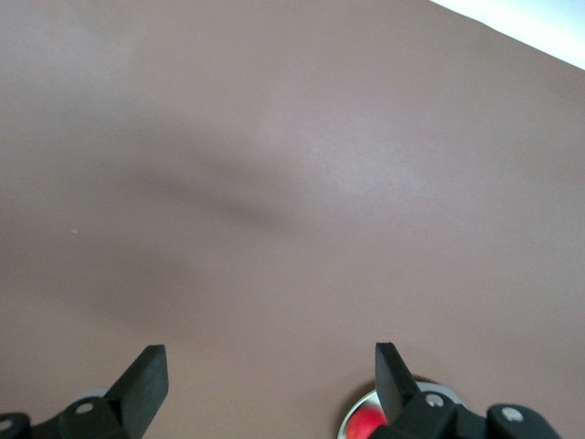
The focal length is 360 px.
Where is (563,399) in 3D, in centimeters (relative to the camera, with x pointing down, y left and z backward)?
(29.2, -44.0, -57.5)

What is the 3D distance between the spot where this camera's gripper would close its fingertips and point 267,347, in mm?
432

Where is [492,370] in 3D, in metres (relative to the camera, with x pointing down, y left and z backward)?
(0.244, -0.321, -0.570)

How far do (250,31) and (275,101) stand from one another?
0.098 m

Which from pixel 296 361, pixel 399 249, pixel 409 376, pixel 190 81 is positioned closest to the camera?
pixel 409 376

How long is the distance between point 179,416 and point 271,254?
1.071 feet

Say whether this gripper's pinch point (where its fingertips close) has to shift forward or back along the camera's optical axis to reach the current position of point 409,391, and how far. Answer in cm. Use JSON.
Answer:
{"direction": "back", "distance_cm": 5.1}

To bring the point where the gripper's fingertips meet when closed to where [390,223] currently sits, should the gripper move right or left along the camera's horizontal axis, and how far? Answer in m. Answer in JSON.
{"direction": "right", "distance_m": 0.154}

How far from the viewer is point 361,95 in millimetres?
496

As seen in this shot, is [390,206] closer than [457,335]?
Yes

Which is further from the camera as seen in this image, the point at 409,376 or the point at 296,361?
the point at 296,361

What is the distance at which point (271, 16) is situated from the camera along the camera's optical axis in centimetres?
48.0

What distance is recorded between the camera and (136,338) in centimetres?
57.0

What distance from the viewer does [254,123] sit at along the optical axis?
506mm

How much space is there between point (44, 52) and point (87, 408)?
569mm

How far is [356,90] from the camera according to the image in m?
0.495

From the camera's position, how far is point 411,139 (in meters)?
0.506

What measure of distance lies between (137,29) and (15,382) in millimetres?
599

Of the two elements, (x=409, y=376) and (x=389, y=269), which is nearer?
(x=409, y=376)

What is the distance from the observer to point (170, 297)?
1.825 ft

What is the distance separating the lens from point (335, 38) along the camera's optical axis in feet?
1.585

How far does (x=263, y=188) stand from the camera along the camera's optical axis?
0.523 m

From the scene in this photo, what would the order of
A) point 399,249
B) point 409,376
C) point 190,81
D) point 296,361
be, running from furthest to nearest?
1. point 296,361
2. point 399,249
3. point 190,81
4. point 409,376

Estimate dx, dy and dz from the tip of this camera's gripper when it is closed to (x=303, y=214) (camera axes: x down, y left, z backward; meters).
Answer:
(-0.069, -0.024, -0.365)

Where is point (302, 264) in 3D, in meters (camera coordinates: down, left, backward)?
(0.067, -0.011, -0.543)

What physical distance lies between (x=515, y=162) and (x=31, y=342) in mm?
805

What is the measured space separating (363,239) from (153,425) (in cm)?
47.6
